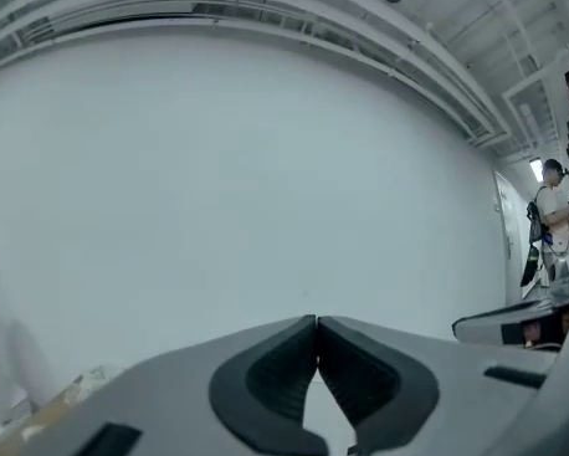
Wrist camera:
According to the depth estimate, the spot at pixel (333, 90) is 42.2 inches from the camera.
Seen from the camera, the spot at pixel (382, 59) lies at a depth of 43.9 inches.
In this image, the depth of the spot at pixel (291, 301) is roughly 30.3 inches.
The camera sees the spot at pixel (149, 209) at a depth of 27.7 inches.
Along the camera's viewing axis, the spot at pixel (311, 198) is 34.6 inches out.
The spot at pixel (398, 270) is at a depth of 36.8 inches.
